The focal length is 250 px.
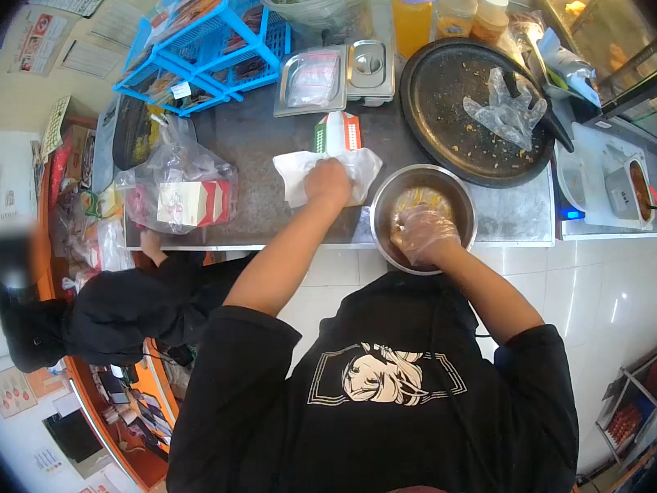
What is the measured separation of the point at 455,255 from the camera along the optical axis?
382 mm

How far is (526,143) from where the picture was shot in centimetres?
38.5

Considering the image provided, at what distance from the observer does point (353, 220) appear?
0.577 m

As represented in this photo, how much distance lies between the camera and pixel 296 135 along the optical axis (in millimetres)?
595

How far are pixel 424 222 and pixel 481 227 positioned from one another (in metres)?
0.170

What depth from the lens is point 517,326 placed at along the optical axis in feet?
0.983

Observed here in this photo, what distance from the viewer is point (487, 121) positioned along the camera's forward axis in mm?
422

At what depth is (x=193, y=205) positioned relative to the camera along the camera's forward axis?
1.809 feet

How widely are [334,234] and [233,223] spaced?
28.5cm

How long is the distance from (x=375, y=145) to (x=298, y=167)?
183 mm

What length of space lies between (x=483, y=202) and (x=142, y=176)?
0.819 m

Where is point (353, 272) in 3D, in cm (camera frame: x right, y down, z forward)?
(13.8, 14.7, 140.6)

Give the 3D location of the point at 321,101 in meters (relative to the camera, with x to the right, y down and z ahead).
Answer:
(-0.013, -0.292, 0.452)

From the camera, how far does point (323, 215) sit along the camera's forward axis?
16.34 inches

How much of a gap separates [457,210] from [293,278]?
0.357 m

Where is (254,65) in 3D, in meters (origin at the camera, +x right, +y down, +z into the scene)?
(-0.205, -0.501, 0.552)

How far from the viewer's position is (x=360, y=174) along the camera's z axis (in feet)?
1.747

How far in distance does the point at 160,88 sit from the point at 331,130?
1.595 ft
